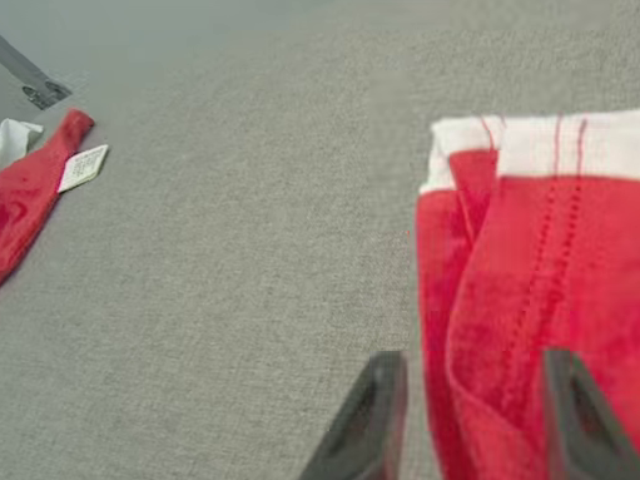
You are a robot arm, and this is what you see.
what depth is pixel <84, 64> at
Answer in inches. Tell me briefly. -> Roughly 38 in from the viewpoint.
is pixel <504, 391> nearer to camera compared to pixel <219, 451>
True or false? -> true
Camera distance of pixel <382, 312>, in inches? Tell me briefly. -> 8 in or so.
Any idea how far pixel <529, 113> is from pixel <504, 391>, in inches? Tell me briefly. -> Roughly 4 in.
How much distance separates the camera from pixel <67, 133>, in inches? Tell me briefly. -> Depth: 17 in.
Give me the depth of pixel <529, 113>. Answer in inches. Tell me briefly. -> Its depth is about 8 in.
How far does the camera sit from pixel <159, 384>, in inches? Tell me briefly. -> Depth: 9 in.
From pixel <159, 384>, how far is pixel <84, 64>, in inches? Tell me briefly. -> 33 in or so.
